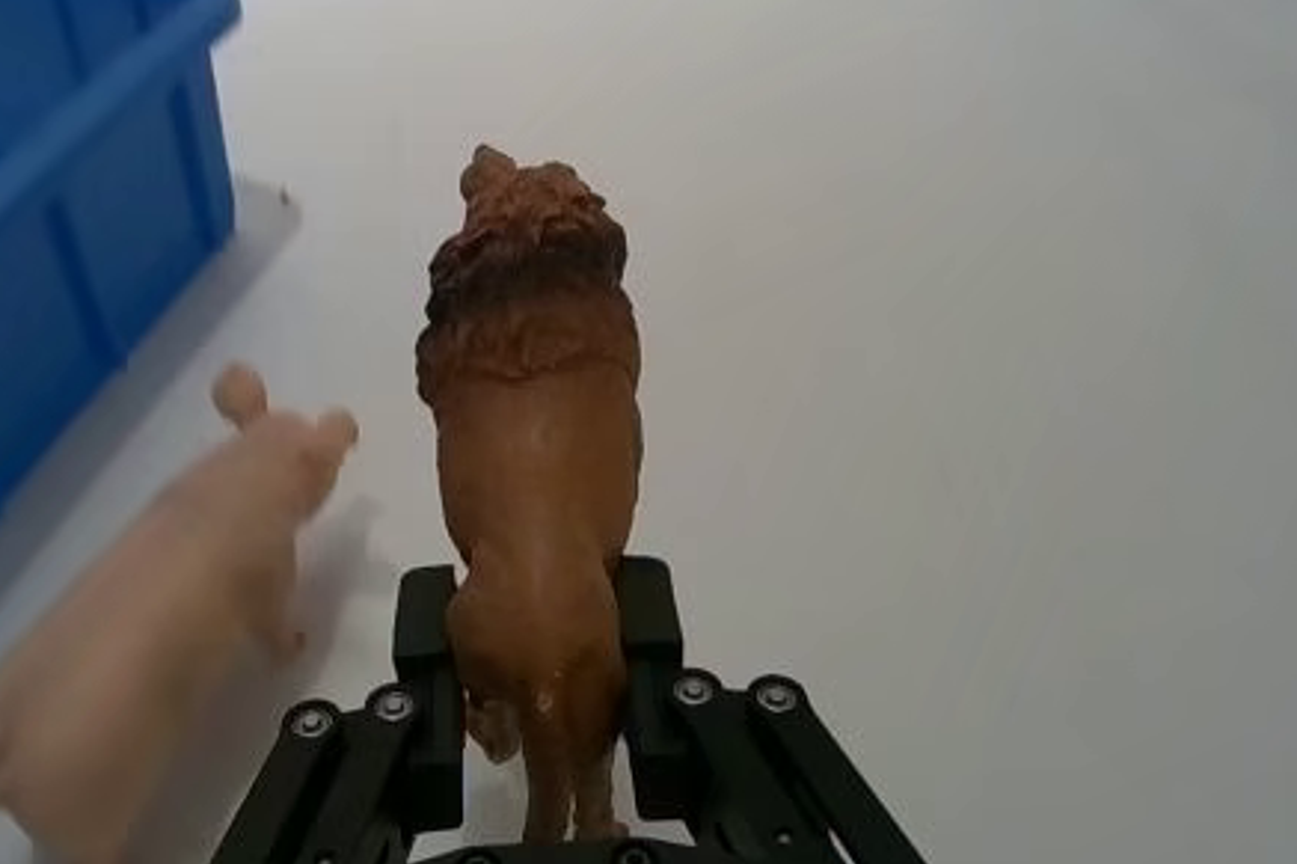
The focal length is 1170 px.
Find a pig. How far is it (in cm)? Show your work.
Location: (152, 642)
Edge pixels: (29, 836), (303, 413)
Span in the image = sqrt((303 - 29)^2 + (836 - 413)^2) = 504 px
Physical span ≈ 8.2 cm
Depth = focal length * physical span / span in the image = 1170 * 8.2 / 504 = 19.0 cm
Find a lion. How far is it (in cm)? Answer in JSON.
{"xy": [526, 393], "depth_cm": 16.1}
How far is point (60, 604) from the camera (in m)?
0.188
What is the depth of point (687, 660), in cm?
23.6
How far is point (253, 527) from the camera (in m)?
0.203
